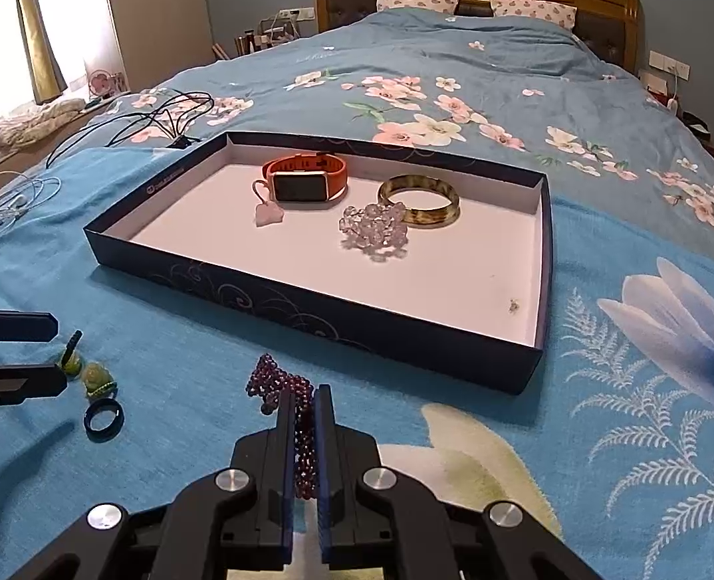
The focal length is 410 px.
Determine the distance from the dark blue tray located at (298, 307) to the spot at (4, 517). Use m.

0.187

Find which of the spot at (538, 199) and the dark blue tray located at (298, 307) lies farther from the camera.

spot at (538, 199)

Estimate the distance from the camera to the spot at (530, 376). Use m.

0.168

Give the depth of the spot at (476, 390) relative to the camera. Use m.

0.182

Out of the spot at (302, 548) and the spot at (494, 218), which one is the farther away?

spot at (494, 218)

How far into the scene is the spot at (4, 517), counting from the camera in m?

0.115

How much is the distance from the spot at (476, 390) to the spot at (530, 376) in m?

0.027

